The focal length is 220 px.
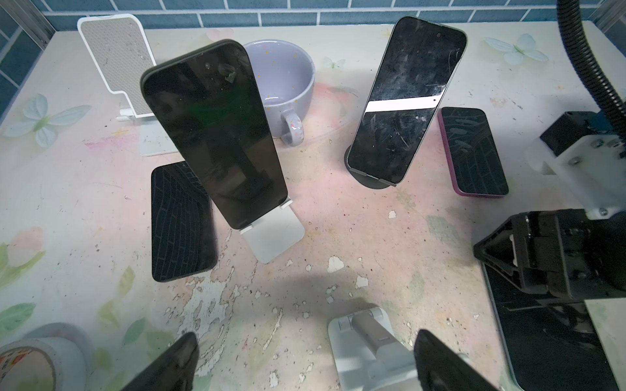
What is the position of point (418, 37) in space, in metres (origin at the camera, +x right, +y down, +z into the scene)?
(0.112, -0.161, 0.215)

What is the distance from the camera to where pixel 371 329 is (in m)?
0.185

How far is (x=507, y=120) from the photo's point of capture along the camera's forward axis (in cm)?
35.8

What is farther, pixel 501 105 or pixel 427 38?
pixel 501 105

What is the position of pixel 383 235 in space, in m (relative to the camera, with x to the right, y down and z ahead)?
(0.101, 0.026, 0.279)

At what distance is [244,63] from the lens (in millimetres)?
151

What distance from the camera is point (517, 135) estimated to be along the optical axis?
1.139ft

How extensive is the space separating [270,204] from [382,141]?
0.478 feet

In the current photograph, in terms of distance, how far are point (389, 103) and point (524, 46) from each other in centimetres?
44.0

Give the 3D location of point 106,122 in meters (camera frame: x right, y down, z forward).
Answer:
(-0.309, -0.135, 0.344)

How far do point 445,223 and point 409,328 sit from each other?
135 mm

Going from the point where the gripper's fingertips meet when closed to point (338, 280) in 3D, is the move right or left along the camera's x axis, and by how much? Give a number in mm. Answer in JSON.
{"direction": "right", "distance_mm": 41}

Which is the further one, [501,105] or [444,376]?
[501,105]

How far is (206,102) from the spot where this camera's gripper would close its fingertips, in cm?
15.2

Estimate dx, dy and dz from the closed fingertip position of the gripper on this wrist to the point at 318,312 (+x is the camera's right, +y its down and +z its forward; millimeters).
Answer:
(16, 51, 150)

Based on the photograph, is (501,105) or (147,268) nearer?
(147,268)

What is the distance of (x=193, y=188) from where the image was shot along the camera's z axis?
0.295 m

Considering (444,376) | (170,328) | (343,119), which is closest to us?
(444,376)

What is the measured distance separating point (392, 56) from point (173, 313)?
13.55 inches

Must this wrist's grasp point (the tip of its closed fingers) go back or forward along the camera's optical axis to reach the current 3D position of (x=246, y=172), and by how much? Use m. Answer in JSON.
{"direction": "forward", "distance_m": 0.108}

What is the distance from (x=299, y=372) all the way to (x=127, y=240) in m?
0.250

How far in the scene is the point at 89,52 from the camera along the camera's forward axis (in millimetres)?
254

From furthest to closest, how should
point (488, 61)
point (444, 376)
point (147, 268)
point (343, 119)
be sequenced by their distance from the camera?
point (488, 61) > point (343, 119) > point (147, 268) > point (444, 376)

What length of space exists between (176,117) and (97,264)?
22.5 cm

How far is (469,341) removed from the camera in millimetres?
236

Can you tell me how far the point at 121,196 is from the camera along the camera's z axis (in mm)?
295

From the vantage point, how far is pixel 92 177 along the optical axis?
305mm
